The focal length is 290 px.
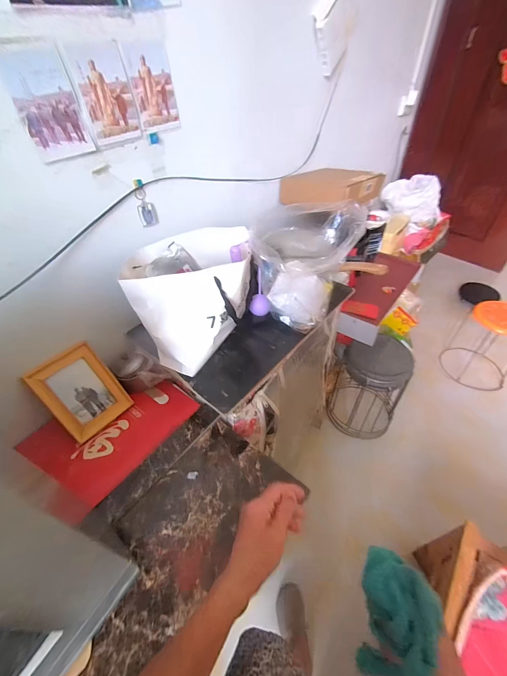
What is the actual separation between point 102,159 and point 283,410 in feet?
3.39

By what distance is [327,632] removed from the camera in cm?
93.8

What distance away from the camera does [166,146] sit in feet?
2.19

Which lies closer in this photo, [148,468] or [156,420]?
[148,468]

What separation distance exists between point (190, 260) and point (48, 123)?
355 millimetres

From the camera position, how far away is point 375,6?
1.20m

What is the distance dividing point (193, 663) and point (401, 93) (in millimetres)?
2080

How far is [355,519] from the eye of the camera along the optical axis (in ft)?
3.84

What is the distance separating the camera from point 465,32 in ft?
5.88

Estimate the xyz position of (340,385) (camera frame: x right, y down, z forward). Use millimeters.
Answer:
(476, 256, 1555)

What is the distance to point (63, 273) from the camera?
61.6 cm

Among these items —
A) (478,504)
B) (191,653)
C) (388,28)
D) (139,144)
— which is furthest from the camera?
(388,28)

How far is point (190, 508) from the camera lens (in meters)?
0.57

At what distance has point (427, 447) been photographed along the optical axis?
1.34 meters

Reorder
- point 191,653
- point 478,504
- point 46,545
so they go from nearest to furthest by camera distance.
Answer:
point 191,653 → point 46,545 → point 478,504

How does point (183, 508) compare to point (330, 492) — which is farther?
point (330, 492)

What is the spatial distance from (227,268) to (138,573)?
1.891 ft

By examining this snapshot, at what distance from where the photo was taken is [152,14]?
0.54 metres

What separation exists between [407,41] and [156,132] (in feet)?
4.70

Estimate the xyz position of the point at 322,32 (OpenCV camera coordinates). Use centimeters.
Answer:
(20.8, -91.6, 85.7)

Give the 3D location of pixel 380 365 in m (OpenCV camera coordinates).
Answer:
(0.533, 0.117, 1.203)

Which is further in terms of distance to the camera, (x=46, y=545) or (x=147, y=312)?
(x=147, y=312)

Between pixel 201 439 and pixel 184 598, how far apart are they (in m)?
0.28
